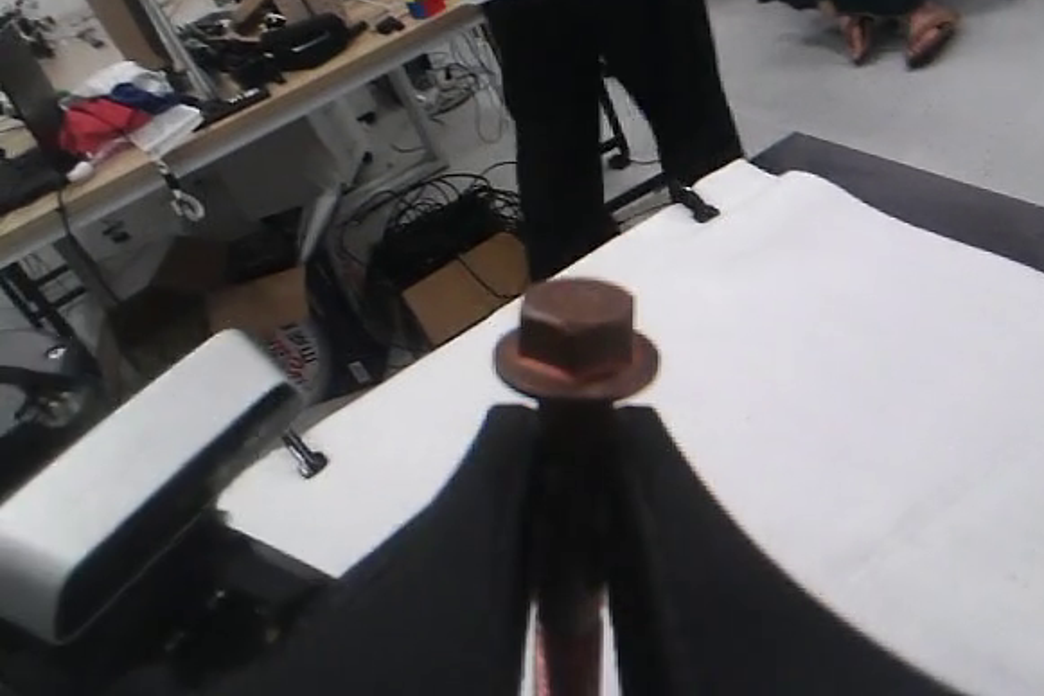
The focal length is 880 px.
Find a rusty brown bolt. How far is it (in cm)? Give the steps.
Position in the image: (577, 346)
Endpoints: (502, 339), (647, 339)
Apparent size = 647 - 502 = 145 px
Physical size ~ 1.9 cm
Distance = focal length * physical size / apparent size = 880 * 1.9 / 145 = 11.5 cm
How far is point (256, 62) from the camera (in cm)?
175.5
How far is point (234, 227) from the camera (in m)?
2.23
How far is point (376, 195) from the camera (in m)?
2.98
